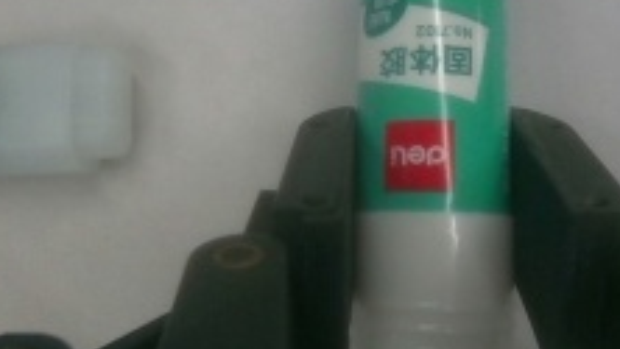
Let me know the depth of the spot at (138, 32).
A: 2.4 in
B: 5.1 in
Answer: B
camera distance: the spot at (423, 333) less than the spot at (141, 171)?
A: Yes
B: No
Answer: A
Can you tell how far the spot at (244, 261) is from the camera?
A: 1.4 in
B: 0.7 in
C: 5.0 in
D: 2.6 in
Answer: D
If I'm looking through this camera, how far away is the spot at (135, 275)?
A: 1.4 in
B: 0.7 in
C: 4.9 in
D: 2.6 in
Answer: C
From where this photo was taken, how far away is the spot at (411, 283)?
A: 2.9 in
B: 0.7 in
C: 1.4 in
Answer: A
